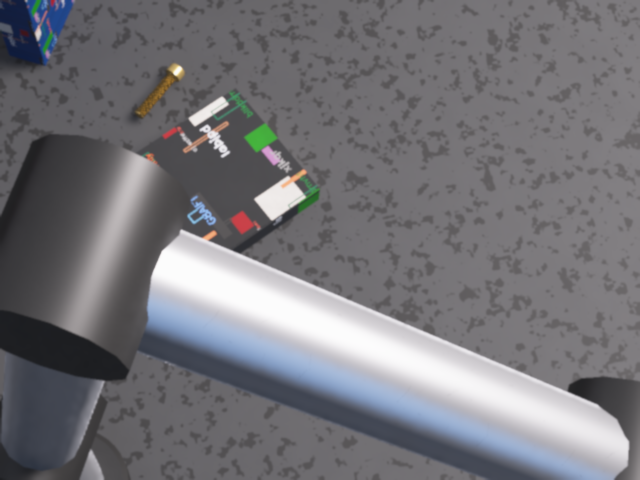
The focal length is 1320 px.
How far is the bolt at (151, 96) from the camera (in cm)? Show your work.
Real size: about 5.9 cm
Opposite edges: (135, 113), (180, 67)
Size in the image = sqrt((180 - 135)^2 + (113 - 67)^2) = 64 px
Depth = focal length * real size / size in the image = 1320 * 5.9 / 64 = 121.7 cm
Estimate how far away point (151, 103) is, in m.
1.187
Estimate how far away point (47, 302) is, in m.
0.483
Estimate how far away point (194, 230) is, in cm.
112.7
